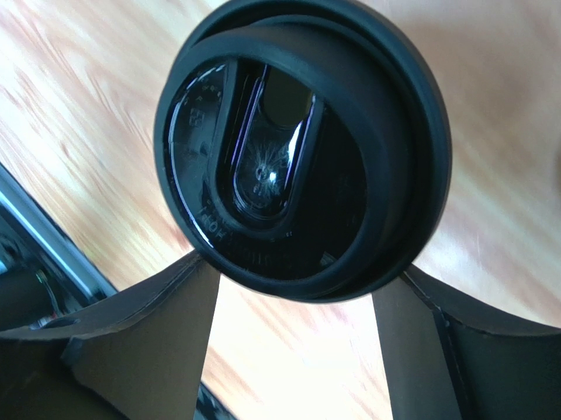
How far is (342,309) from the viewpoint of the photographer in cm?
23.1

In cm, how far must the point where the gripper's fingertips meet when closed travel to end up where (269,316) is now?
13.1

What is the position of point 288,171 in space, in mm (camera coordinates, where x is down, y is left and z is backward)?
(-10, -2, -95)

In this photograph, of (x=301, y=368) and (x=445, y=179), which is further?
(x=301, y=368)

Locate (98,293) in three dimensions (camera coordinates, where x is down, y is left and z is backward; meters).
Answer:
(0.082, 0.178, -0.376)

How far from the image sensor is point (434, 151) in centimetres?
8.8

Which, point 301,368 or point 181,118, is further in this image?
point 301,368

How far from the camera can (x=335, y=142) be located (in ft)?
0.279

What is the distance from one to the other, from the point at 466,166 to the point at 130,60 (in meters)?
0.213

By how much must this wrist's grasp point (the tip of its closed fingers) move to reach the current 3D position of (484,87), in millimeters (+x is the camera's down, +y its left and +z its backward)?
(-67, -80, -3)

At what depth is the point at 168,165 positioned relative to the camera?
0.114 meters

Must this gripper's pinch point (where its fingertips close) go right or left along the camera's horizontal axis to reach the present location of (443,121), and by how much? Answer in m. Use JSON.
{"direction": "right", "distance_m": 0.033}

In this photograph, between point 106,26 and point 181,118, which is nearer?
point 181,118

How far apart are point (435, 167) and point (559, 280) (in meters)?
0.123

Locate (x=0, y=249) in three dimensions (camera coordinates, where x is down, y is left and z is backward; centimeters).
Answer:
(4.4, 30.5, -41.9)

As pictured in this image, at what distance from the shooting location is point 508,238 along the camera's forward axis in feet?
0.550

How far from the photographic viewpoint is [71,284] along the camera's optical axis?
0.384m

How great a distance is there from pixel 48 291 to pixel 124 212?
15.5 centimetres

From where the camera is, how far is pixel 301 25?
9.3cm

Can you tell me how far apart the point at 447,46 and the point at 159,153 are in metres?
0.125

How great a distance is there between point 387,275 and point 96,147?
0.270 m

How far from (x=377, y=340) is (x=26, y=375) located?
0.206m

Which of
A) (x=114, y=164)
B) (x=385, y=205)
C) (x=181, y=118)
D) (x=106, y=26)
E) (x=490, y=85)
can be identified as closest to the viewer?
(x=385, y=205)

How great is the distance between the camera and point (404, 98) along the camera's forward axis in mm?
88

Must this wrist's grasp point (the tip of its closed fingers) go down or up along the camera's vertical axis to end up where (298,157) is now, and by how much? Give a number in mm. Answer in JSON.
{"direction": "up", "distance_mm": 29}

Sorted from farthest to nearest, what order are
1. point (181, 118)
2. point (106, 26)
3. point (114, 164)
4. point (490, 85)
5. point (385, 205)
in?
point (114, 164) → point (106, 26) → point (490, 85) → point (181, 118) → point (385, 205)

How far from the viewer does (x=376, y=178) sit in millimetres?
82
